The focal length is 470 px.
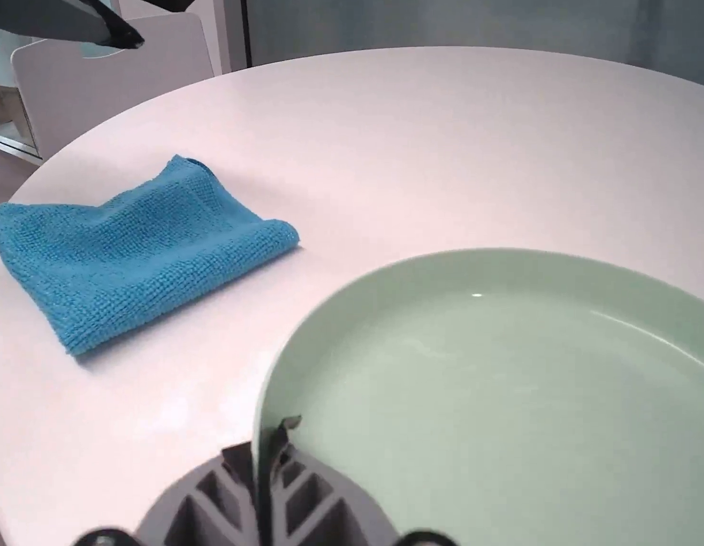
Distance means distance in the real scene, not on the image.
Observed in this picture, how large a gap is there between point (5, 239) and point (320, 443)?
0.601ft

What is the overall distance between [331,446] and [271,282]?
0.099m

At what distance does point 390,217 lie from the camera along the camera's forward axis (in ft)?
0.890

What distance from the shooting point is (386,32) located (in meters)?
1.033

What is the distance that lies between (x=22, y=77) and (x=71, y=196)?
673mm

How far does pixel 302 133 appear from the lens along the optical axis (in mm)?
396

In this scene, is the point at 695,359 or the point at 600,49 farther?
the point at 600,49

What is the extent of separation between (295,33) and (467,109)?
85.7cm

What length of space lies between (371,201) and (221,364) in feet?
0.506

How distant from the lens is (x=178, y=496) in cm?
8.2

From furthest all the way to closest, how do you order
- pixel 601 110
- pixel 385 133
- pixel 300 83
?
pixel 300 83 > pixel 601 110 > pixel 385 133

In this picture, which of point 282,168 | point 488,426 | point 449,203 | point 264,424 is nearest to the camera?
point 264,424

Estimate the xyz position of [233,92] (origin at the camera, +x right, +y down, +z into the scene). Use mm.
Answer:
(-129, -208, 524)

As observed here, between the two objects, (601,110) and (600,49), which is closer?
(601,110)

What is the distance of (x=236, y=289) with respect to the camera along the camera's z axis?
21.1 centimetres

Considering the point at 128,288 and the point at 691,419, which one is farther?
the point at 128,288

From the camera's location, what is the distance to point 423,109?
452mm

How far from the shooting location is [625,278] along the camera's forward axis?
183 mm

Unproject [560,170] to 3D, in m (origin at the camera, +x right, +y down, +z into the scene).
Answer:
(0.143, -0.071, 0.335)

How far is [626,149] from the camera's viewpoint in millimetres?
375

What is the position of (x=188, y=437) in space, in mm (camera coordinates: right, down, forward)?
(-52, 53, 141)

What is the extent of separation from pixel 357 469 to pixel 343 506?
47mm

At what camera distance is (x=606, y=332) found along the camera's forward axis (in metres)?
0.183
